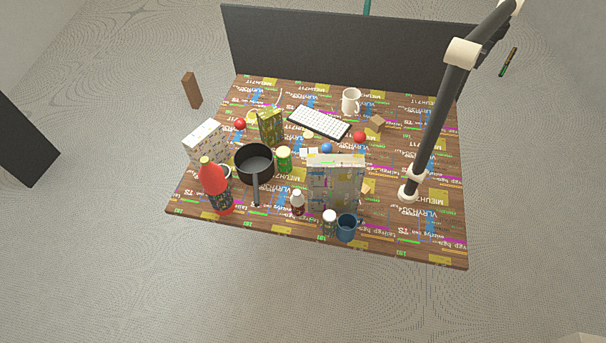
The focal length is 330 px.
sensor-to-box located at x=207, y=144 distance: 1.34 meters
viewer distance to the can located at x=284, y=159: 1.37 meters
Distance (the box located at x=207, y=144, the mug located at x=347, y=224): 0.65 meters
the bottle located at x=216, y=187 camera depth: 1.18 meters
viewer distance to the mug located at x=347, y=224: 1.28 meters
pixel x=345, y=192 observed depth: 1.20 meters
distance to pixel x=357, y=253 minus distance to pixel x=219, y=141: 0.83 meters
